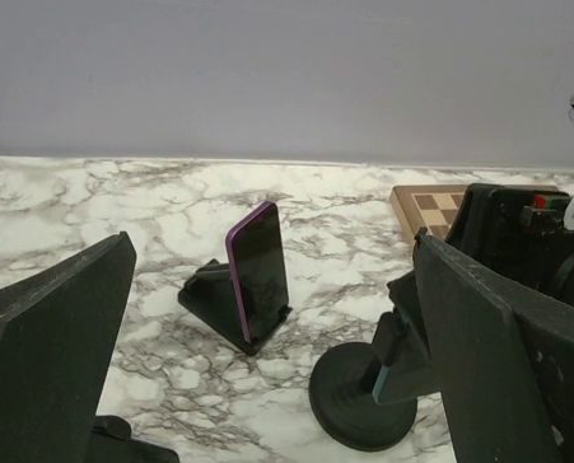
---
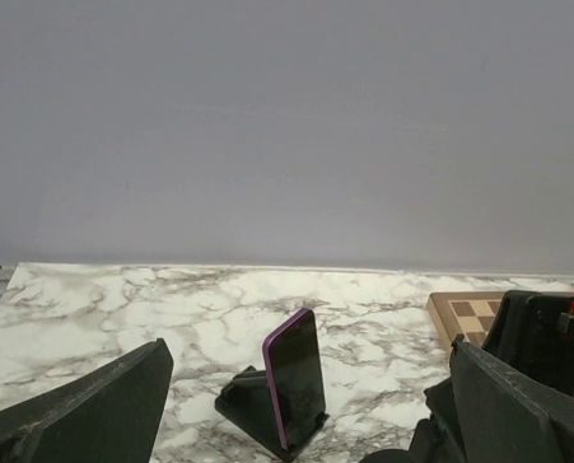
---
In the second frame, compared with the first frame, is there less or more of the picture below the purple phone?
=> less
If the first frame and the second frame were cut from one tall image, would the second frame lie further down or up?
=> up
